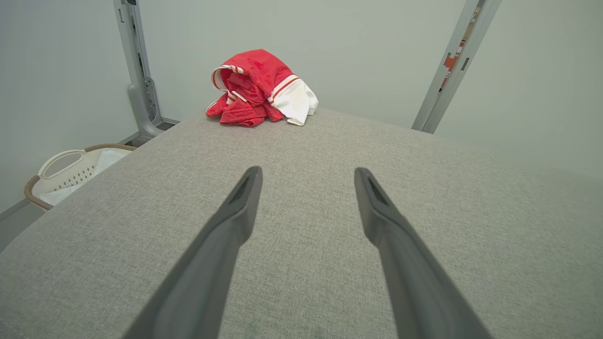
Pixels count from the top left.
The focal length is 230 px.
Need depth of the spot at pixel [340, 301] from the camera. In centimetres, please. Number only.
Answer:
18.1
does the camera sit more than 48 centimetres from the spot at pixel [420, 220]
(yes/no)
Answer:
no
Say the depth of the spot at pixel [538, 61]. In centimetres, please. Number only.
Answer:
59.6
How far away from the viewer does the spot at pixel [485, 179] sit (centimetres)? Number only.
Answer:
33.4
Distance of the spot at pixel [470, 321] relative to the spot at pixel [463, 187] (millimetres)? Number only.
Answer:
317
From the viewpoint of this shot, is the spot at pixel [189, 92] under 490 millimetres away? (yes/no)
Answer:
no
